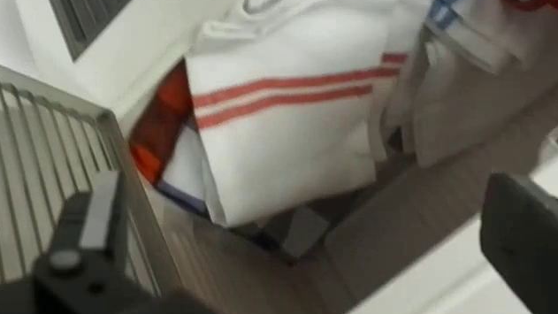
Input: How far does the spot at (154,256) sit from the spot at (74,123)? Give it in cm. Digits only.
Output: 10.3
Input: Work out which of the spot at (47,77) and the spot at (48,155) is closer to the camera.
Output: spot at (48,155)
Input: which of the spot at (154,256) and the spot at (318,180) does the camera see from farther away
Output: spot at (318,180)
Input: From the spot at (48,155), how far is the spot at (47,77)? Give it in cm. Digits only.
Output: 13.8
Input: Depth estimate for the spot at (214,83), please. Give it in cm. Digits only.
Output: 42.6
